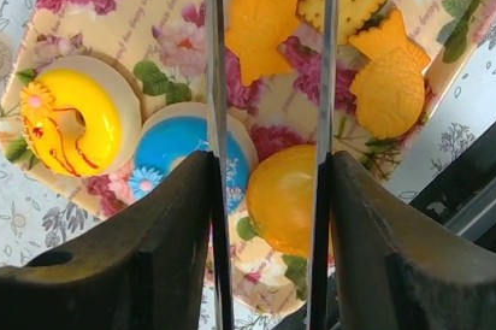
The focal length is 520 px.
<question>Would a 100 millimetres slot accommodate the yellow donut located at 82,123 widthwise? (yes/no)</question>
<answer>Yes.</answer>
<question>What distance separates the blue donut located at 177,137 from the camera?</question>
<answer>267 millimetres.</answer>
<question>Estimate the distance between the camera and the yellow donut located at 82,123.</question>
<answer>282 millimetres.</answer>
<question>If I drew a straight line from the blue donut located at 177,137 to the yellow donut located at 82,123, how long would it be?</question>
<answer>57 millimetres.</answer>
